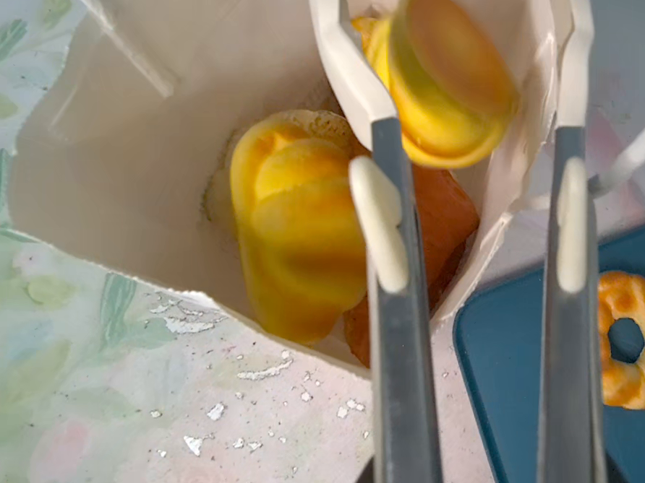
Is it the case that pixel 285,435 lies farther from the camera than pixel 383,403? Yep.
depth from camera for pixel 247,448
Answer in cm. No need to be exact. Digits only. 42
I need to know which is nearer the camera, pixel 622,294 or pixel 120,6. pixel 120,6
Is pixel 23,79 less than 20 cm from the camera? Nope.
